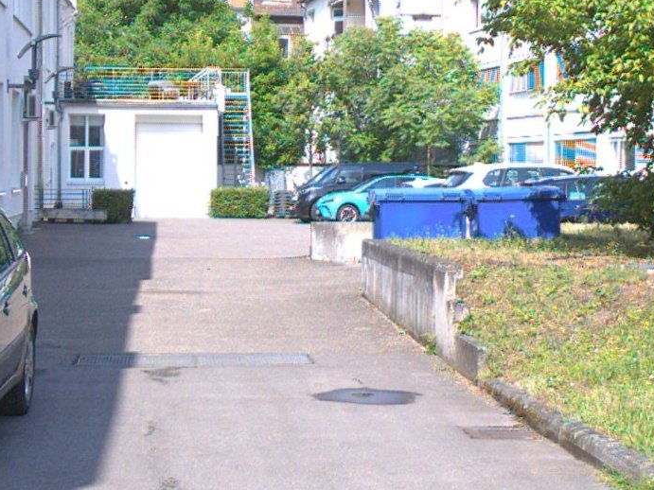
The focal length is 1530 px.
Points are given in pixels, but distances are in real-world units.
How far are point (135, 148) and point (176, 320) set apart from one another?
38.9m

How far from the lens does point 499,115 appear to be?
6341cm

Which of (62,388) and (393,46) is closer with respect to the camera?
(62,388)

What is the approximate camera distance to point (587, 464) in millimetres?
9088

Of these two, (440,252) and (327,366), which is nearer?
(327,366)

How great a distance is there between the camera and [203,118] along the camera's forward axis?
56.2m

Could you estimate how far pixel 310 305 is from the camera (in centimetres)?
1881

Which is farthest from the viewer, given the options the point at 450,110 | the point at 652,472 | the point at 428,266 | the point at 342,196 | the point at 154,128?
the point at 450,110

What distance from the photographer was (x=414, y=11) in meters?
70.6

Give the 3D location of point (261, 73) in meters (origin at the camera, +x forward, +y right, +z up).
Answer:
(67.43, -2.88, 7.23)

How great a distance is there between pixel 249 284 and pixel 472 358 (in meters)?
10.2

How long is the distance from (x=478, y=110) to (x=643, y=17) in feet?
152

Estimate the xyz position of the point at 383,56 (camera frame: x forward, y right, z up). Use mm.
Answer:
(62261, 2301, 7373)

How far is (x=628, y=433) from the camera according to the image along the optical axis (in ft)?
29.9

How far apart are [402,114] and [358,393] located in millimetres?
48455

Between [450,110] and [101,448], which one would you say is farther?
[450,110]

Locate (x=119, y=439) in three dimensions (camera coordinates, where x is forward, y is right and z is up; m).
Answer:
(9.63, -1.30, -1.16)

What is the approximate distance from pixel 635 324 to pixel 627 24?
9.72 ft

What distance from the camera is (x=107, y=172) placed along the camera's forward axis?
55622 millimetres

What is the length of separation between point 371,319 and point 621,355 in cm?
595

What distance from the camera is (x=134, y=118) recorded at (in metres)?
55.5

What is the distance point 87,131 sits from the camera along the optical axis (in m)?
55.7

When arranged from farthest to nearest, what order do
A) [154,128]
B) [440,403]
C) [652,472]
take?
[154,128]
[440,403]
[652,472]
